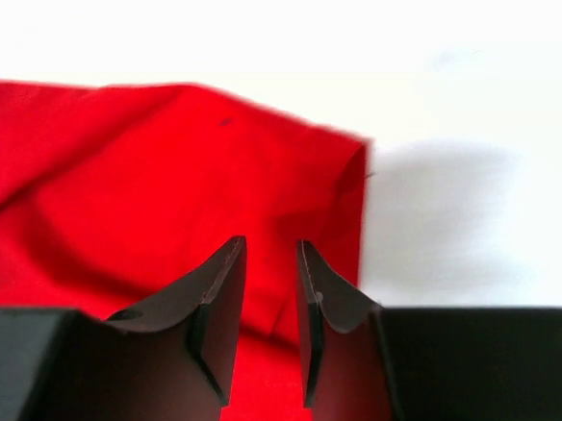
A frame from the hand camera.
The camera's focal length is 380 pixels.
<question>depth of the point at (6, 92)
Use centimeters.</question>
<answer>Close to 18.3 cm.</answer>
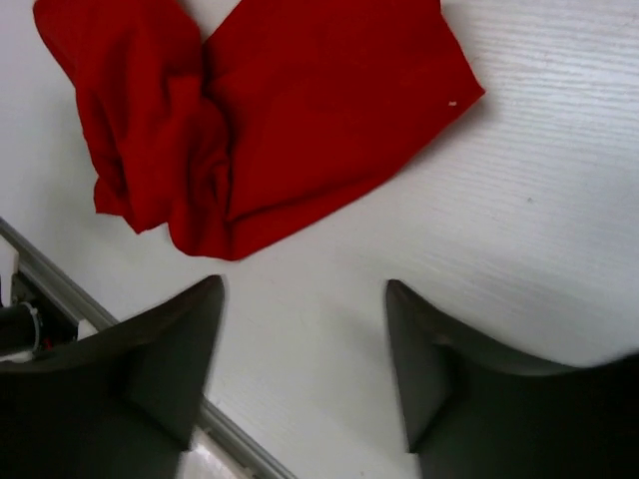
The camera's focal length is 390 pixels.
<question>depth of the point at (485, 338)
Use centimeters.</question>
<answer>Close to 8.9 cm.</answer>
